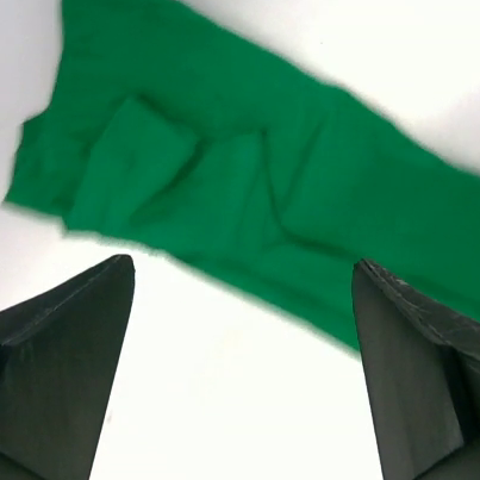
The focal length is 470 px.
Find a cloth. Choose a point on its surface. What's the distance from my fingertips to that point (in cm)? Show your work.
Where the fingertips would meet: pixel (240, 266), depth ≈ 14.9 cm
Cloth: pixel (184, 143), depth ≈ 33.9 cm
Ahead = object depth − fingertip depth = 33.9 − 14.9 = 19.0 cm
Right of the fingertips ≈ -4.8 cm
Down from the fingertips ≈ -6.8 cm
Distance = √(ahead² + right² + down²) = √(19.0² + (-4.8)² + (-6.8)²) = 20.7 cm
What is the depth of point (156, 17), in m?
0.331
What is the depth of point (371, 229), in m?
0.325
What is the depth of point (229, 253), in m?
0.343
